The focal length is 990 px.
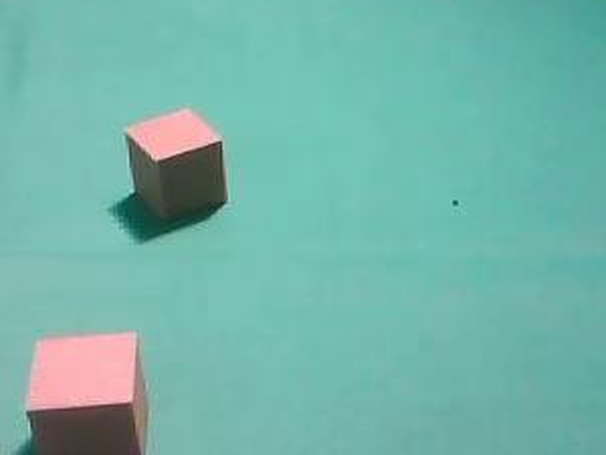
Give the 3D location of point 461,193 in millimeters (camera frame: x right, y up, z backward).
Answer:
(66, 14, -417)

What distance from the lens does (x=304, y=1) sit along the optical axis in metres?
0.585

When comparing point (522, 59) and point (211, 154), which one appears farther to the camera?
point (522, 59)

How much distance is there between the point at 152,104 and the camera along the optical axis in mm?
491

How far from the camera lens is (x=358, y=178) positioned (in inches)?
16.87

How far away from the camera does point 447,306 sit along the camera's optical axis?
358 millimetres

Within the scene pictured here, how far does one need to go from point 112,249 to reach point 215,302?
5.5 cm

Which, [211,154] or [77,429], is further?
[211,154]

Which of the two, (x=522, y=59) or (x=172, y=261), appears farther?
(x=522, y=59)

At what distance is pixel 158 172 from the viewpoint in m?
0.392

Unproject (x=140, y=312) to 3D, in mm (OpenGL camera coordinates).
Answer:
(-60, -31, -361)

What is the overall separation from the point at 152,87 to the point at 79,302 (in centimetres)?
17.0

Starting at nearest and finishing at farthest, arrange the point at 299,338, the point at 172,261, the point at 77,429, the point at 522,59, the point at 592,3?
the point at 77,429 → the point at 299,338 → the point at 172,261 → the point at 522,59 → the point at 592,3

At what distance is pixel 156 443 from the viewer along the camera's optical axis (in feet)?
1.012

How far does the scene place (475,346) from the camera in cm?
33.9

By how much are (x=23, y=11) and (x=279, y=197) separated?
10.15 inches

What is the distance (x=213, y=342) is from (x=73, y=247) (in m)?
0.084

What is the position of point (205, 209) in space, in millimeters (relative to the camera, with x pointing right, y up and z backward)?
(-41, 8, -413)

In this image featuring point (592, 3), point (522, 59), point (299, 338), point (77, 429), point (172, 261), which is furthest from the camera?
point (592, 3)

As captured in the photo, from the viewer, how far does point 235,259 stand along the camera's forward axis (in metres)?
0.385

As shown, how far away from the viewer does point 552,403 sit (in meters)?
0.316

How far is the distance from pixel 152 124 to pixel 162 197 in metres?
0.034

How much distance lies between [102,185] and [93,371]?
0.504 feet
